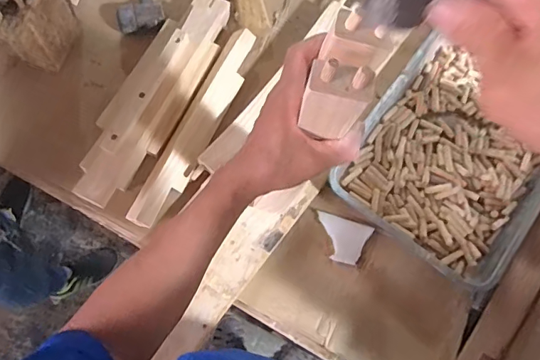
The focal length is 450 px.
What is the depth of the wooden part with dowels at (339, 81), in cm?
35.2
